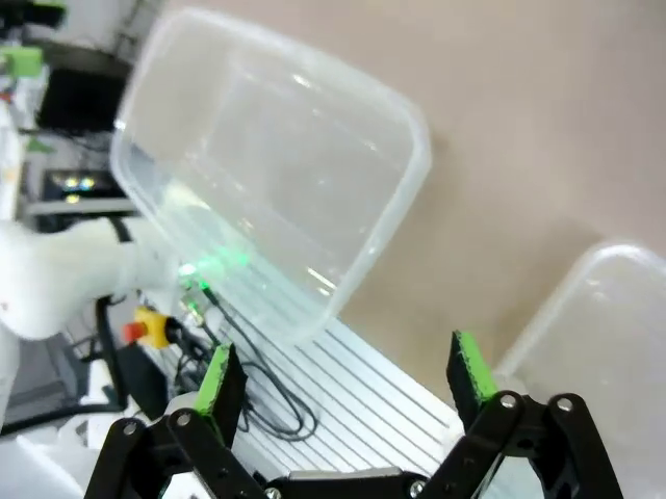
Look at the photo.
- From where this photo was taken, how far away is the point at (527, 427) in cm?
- About 9.5 centimeters
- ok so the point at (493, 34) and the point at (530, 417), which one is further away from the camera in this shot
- The point at (493, 34)
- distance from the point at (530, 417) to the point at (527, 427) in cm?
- About 0.5 centimeters
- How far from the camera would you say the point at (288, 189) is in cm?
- About 38.8 centimeters
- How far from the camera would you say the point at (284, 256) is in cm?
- About 40.0 centimeters
